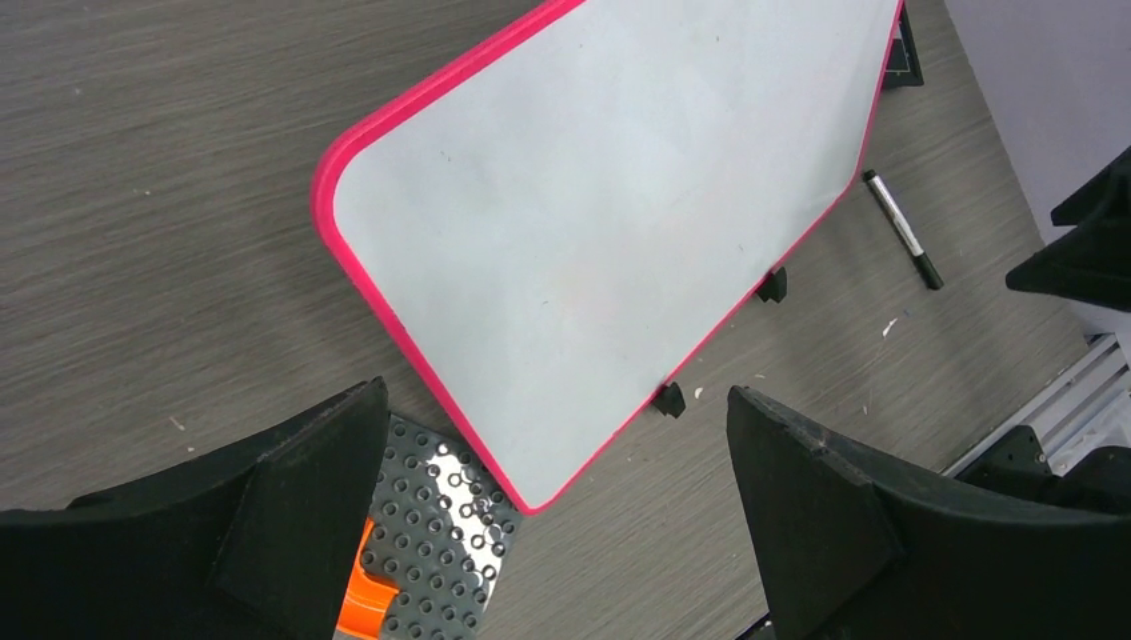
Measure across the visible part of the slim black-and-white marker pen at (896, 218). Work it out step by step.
Real size ~ 14.1 cm
Endpoints: (868, 171), (938, 288)
Apparent size = sqrt((938 - 868)**2 + (288 - 171)**2) = 136 px
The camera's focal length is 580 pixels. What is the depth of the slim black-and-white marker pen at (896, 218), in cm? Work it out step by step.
Distance = focal length * real size / apparent size = 580 * 14.1 / 136 = 60.1 cm
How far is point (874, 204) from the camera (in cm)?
57.9
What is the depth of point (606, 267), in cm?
30.5
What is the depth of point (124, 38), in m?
0.361
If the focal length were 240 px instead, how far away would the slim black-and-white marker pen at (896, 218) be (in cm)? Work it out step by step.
Distance = focal length * real size / apparent size = 240 * 14.1 / 136 = 24.9 cm
